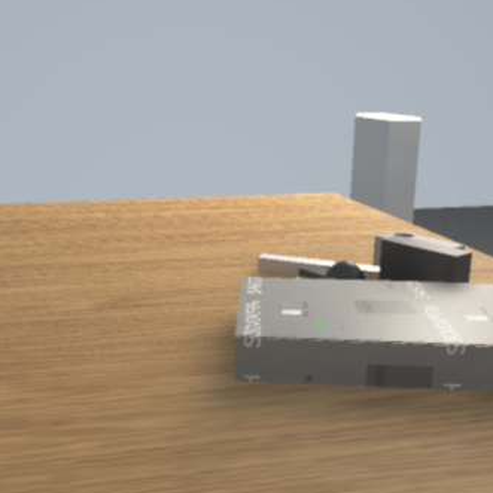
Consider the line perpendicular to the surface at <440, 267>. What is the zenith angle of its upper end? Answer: 90°.
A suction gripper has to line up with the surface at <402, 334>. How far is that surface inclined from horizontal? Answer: 1°.
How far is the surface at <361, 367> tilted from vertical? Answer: 0°.
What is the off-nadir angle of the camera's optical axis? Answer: 77°.
